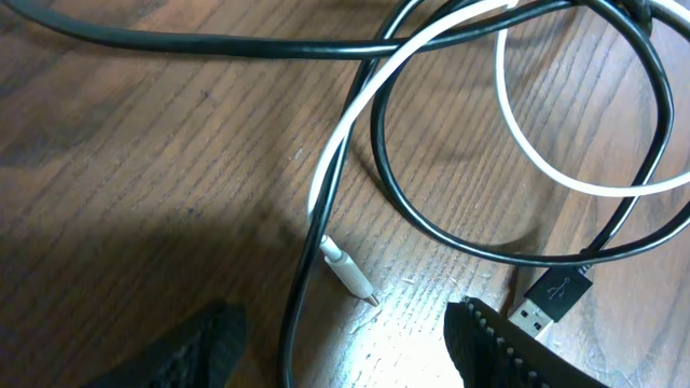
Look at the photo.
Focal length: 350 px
If the white plug at (339, 260) is handed over to where the black USB plug at (562, 286) sits, which way does it travel in the image, left or right?
Options: right | left
Answer: right
Which of the white plug at (339, 260) or the black USB plug at (562, 286) would a right-to-left scan of the image pass over second?
Options: the black USB plug | the white plug
Answer: the white plug
